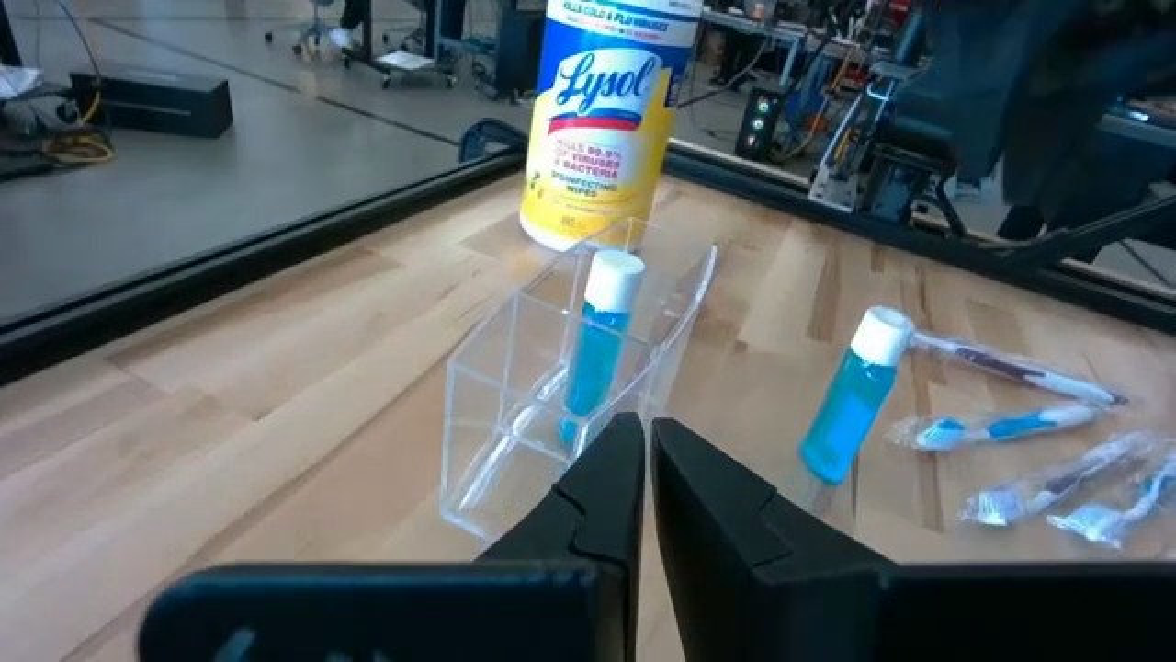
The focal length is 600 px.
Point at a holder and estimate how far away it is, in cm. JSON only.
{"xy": [508, 456], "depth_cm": 27.6}
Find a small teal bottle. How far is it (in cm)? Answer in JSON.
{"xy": [868, 370], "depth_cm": 27.5}
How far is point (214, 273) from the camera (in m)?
0.334
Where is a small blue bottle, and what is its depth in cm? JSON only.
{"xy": [618, 267], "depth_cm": 24.6}
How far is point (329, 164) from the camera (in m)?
2.764
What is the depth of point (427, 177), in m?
0.507
